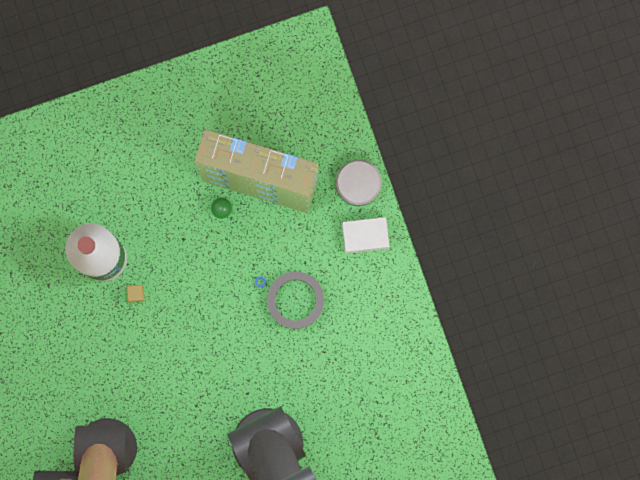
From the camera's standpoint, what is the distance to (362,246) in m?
3.761

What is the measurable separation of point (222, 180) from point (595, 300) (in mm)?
1311

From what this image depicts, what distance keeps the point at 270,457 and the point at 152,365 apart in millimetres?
453

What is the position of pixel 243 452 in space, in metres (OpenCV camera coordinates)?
(-0.134, 0.373, 3.586)

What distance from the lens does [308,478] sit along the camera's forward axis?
3.215m

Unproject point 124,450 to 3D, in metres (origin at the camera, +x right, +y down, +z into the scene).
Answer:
(-0.346, 0.373, 3.614)

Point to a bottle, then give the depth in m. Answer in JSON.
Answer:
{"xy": [96, 252], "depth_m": 3.528}

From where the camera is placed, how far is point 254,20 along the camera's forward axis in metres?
4.731

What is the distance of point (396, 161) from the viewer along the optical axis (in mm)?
4708

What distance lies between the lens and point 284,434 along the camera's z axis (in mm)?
3589

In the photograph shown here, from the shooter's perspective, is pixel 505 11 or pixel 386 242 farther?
pixel 505 11

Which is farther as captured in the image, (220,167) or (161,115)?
(161,115)

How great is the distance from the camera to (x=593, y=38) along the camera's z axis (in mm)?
4736

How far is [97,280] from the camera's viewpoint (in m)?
3.780

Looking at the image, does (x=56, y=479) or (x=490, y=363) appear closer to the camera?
(x=56, y=479)

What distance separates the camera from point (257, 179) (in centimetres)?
350.1

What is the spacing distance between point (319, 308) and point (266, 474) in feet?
1.643

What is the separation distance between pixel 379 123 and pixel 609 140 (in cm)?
53.3

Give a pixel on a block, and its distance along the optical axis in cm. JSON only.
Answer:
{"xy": [365, 235], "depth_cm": 376.3}
